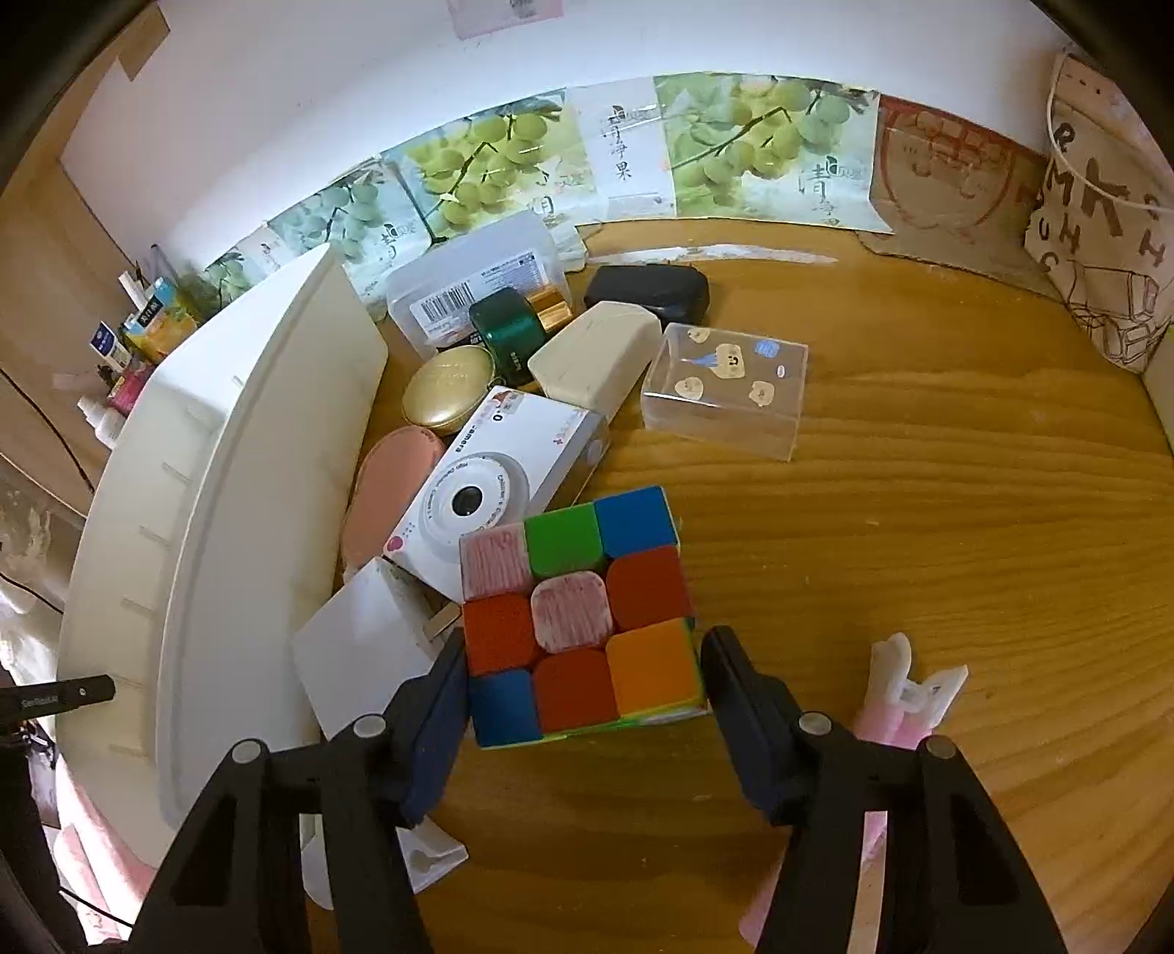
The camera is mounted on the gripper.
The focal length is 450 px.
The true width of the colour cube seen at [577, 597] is 6 cm.
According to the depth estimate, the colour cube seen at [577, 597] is 11 cm from the camera.
